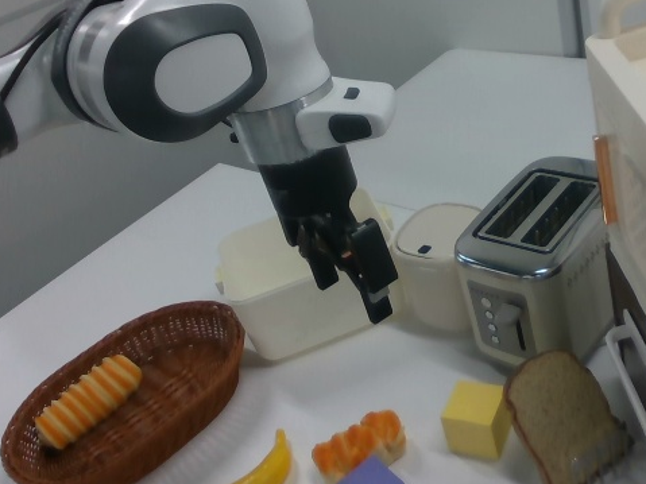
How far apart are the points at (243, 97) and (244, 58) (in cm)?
3.2
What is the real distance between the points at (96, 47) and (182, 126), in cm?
7.4
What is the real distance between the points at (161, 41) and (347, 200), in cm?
20.8
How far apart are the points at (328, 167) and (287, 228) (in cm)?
13.1
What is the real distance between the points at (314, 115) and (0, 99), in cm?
22.2
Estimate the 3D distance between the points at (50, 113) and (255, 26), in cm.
17.3
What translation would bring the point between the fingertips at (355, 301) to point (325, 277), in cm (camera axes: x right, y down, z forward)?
-3.1, -2.0, 2.6
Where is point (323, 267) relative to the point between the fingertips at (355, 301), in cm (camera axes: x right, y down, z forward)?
-3.3, -2.9, 2.2
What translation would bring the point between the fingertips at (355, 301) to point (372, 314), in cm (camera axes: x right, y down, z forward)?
1.9, 0.6, -4.8
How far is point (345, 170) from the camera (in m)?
0.673
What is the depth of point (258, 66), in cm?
58.2
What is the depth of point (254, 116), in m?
0.620
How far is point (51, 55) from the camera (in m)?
0.596
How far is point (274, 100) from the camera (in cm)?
61.4
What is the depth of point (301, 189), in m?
0.656
